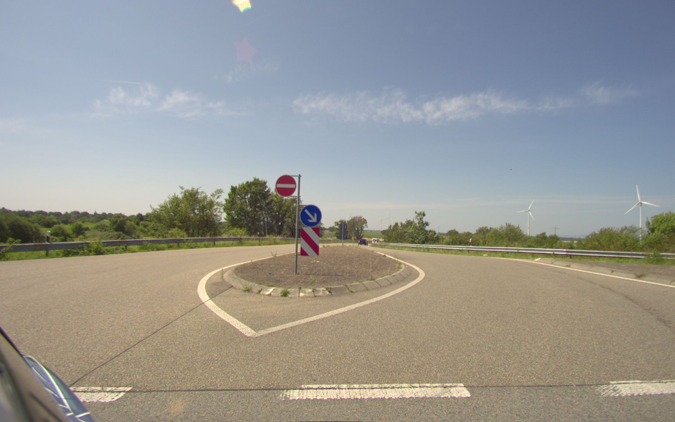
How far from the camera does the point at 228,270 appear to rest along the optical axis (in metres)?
11.4

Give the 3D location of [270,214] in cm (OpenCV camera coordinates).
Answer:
(-859, 61, 4912)

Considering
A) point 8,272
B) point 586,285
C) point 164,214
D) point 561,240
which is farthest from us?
point 561,240

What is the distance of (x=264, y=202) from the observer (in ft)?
152

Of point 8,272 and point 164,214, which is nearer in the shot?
point 8,272

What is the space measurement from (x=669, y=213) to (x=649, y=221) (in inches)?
120

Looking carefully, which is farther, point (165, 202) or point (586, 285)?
point (165, 202)

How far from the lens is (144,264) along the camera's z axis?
1266 centimetres

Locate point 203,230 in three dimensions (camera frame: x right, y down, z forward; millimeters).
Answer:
(-12436, 1967, 33960)

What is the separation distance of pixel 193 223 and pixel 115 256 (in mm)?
15047

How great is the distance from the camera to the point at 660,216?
64.4 meters

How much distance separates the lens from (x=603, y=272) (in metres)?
11.5

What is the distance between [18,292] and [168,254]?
1049 cm

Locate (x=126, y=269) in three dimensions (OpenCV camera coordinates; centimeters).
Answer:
(-648, 183, 1103)

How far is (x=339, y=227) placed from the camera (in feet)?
30.1

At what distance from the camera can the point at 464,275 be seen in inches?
416

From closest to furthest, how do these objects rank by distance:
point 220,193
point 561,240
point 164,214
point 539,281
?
point 539,281 < point 164,214 < point 220,193 < point 561,240

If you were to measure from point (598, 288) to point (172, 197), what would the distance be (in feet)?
109

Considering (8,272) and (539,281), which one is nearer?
(539,281)

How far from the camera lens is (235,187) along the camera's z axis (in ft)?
150

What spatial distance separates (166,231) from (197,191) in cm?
429

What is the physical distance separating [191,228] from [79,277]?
23205 millimetres

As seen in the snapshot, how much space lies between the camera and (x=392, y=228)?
6432 centimetres
